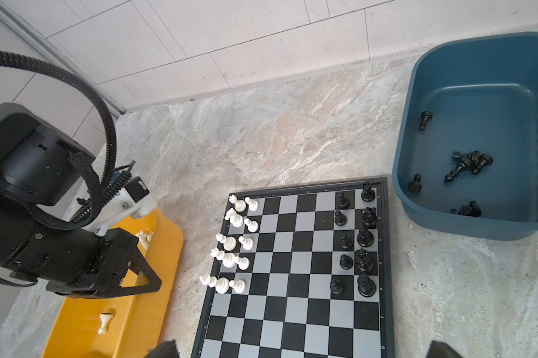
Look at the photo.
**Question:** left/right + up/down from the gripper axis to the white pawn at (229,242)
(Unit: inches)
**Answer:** The sideways and vertical offset from the gripper's axis to the white pawn at (229,242) is 4.0 in left and 4.7 in down.

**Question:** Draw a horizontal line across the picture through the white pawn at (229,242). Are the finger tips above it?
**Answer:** No.

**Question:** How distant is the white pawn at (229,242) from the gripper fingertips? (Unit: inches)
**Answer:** The fingertips are 11.7 in from the white pawn at (229,242).

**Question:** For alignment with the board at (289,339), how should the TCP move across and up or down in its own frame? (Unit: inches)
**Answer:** The in-plane displacement from the gripper axis to the board at (289,339) amounts to 0.4 in left and 6.7 in down.

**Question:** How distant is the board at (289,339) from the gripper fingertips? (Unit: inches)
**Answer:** The fingertips are 8.7 in from the board at (289,339).

